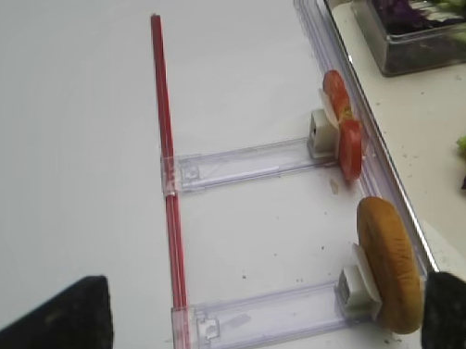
55 cm forward along the gripper axis — would that still leave it short of the red strip at (172, 205)?
[A] No
[B] Yes
A
How much reach is still needed along the approach axis to get level with the tomato slice at (353, 134)?
[A] 11.7 cm
[B] 5.9 cm
[C] 23.1 cm
C
is the tomato slice at (353, 134) left of the jaws
[A] Yes
[B] No
B
The red strip at (172, 205) - right of the hand or not?
[A] No
[B] Yes
A
